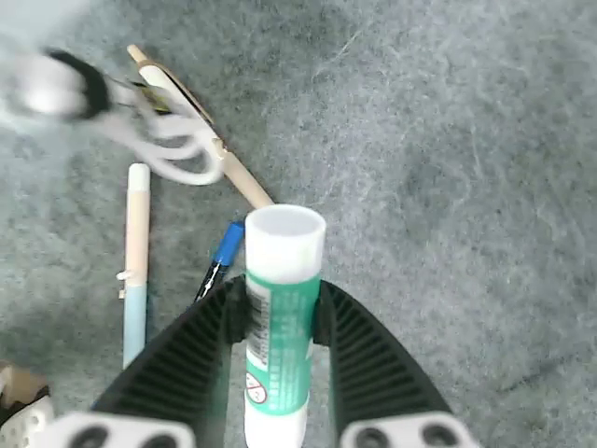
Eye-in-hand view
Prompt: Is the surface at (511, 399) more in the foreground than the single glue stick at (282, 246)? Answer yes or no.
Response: No.

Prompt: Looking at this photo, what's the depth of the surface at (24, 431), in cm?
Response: Approximately 25.8 cm.

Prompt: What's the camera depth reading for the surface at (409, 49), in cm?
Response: Approximately 23.7 cm.

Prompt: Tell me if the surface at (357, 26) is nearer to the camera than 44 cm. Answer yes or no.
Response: Yes.

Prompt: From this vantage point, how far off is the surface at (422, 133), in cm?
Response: Approximately 24.3 cm.

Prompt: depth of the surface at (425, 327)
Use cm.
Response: Approximately 26.0 cm.

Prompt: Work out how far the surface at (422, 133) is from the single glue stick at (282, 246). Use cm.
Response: Approximately 16.3 cm.

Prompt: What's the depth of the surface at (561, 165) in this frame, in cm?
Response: Approximately 25.2 cm.

